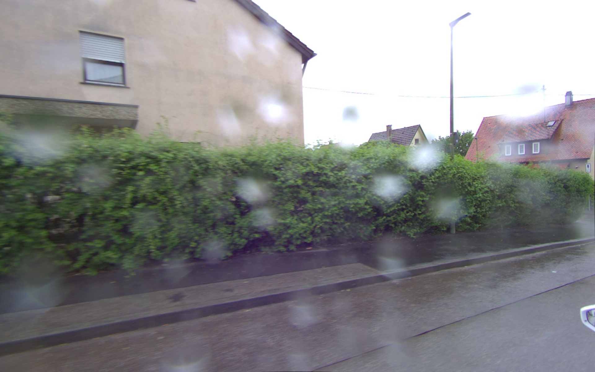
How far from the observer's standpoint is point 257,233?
5921 millimetres

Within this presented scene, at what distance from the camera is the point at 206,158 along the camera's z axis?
5323mm

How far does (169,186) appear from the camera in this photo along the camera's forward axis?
16.4 feet

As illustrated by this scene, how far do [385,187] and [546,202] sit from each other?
29.8 feet

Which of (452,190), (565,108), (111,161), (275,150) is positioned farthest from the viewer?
(565,108)

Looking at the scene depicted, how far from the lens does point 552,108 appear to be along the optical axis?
29.6 m

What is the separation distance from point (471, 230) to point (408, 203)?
2.72 m

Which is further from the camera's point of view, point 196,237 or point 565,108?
point 565,108

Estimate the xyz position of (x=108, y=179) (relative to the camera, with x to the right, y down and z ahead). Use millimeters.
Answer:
(-2891, -124, 4606)

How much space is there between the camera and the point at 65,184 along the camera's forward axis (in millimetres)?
4473

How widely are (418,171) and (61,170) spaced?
756 centimetres

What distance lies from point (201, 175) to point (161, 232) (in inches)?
43.5

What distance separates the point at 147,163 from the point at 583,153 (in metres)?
32.5

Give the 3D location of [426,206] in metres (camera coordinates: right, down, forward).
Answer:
(3.54, 0.50, 8.55)

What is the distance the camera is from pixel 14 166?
4.05 metres

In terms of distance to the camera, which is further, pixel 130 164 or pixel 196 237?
pixel 196 237

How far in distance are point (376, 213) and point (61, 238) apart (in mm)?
6574

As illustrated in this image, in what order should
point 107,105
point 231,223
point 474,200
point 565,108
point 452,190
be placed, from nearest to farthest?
point 231,223, point 107,105, point 452,190, point 474,200, point 565,108

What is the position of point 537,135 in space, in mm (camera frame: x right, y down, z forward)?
(21644, -4638, 27811)

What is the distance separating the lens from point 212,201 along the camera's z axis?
5.40 metres

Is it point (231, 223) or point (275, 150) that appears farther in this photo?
point (275, 150)

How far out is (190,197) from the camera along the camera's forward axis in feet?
17.1

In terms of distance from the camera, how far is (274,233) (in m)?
6.15
